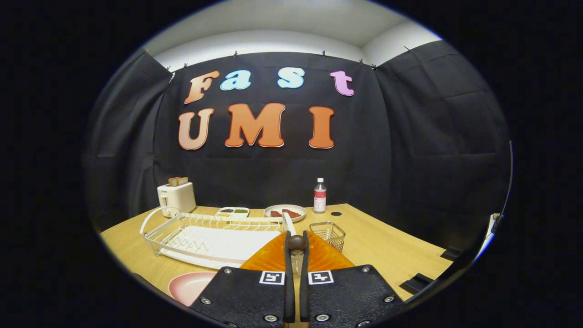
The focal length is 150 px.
Query: the tabletop at (387, 246) or point (370, 171) nearer to camera
Result: tabletop at (387, 246)
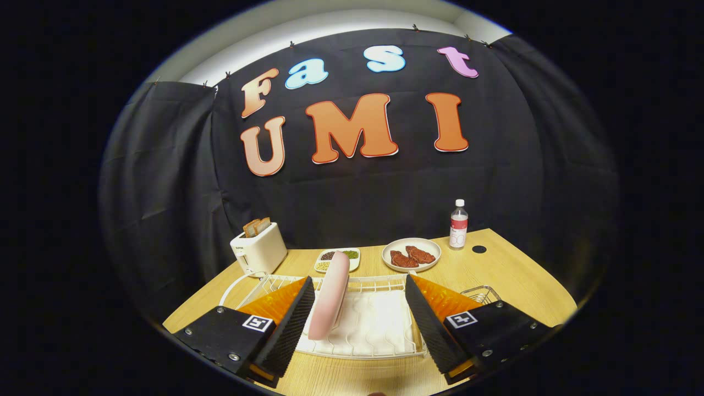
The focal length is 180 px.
Query: the white plate at (411, 256) or point (222, 149) nearer to camera
Result: white plate at (411, 256)
